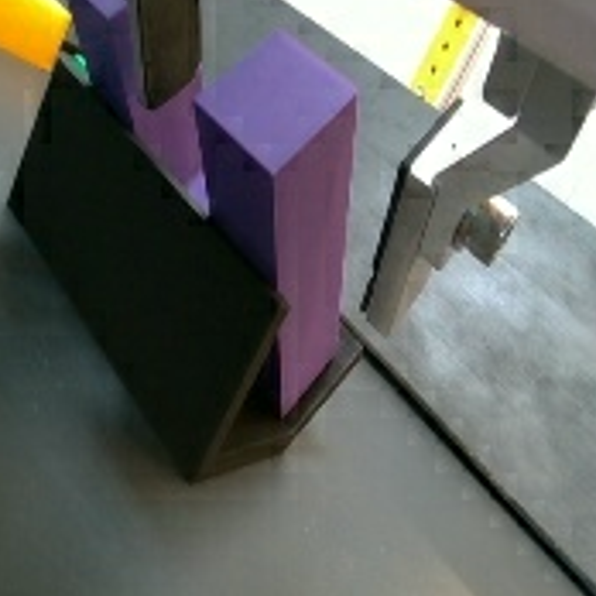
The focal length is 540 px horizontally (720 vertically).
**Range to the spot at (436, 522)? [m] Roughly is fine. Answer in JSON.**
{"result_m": 0.25}

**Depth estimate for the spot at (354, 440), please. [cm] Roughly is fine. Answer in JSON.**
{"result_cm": 26}

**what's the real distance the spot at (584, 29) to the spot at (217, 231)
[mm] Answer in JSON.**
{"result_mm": 107}

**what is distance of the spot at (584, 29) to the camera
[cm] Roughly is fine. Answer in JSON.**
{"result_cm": 7}

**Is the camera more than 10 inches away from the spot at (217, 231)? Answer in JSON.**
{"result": false}

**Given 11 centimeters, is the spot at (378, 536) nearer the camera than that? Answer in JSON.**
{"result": false}

